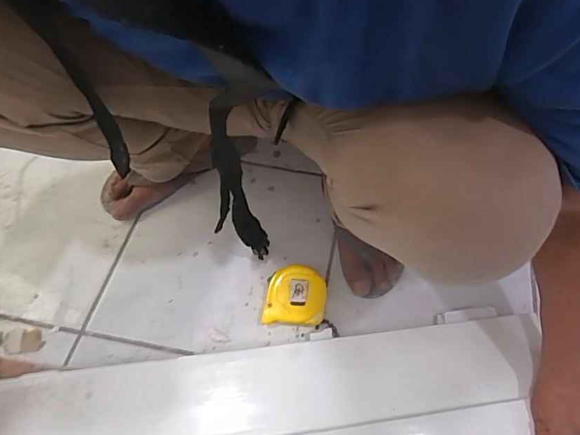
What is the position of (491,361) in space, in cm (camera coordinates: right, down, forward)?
(25.2, 17.8, 49.6)

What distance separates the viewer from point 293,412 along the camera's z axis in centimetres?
49.5

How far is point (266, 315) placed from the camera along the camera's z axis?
0.548 m

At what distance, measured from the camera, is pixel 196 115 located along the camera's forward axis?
0.429m

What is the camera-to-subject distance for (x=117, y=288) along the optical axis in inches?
24.14

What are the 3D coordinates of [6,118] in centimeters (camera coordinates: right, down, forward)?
(-20.9, -7.7, 33.6)

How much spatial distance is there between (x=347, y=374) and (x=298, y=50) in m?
0.406

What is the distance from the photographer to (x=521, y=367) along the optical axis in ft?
1.628

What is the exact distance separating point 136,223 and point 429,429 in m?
0.483

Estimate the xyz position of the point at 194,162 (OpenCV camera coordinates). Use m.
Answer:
(-0.127, -0.077, 0.581)

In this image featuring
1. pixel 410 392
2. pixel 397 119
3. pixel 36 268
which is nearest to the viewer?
pixel 397 119

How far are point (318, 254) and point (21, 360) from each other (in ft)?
1.242

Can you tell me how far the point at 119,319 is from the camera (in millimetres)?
593

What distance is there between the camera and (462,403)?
0.480 meters

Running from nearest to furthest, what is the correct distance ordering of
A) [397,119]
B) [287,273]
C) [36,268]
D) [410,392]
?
[397,119] < [410,392] < [287,273] < [36,268]

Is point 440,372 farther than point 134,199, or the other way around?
point 134,199

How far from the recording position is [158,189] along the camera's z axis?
2.117 ft

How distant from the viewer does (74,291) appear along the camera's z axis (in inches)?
24.19

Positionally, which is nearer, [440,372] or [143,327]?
[440,372]

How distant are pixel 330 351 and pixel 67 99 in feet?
1.269

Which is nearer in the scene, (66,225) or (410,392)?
(410,392)

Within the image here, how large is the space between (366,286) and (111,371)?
317mm

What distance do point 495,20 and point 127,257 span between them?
1.906 ft
